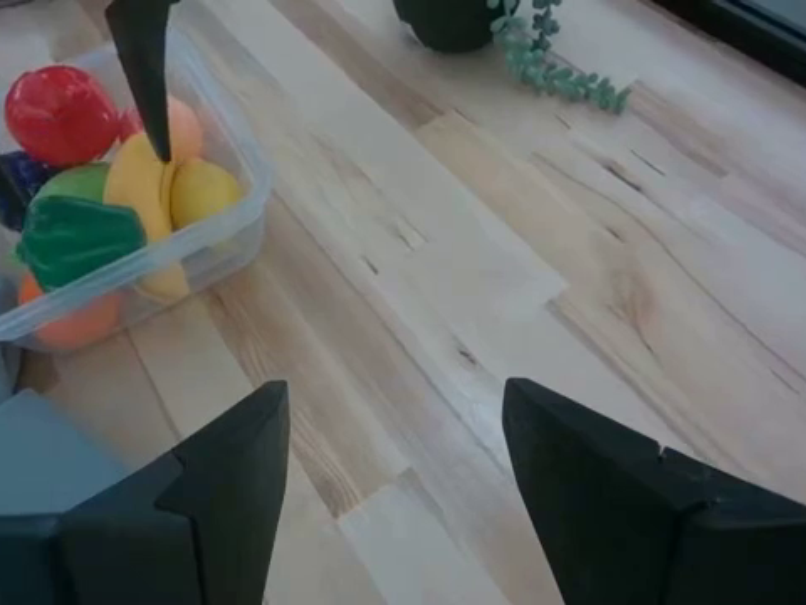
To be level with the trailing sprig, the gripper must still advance 12.0 inches.
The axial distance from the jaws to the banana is 7.8 inches.
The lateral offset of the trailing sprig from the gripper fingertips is 5.0 inches right.
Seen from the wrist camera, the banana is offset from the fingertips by 4.7 inches left.
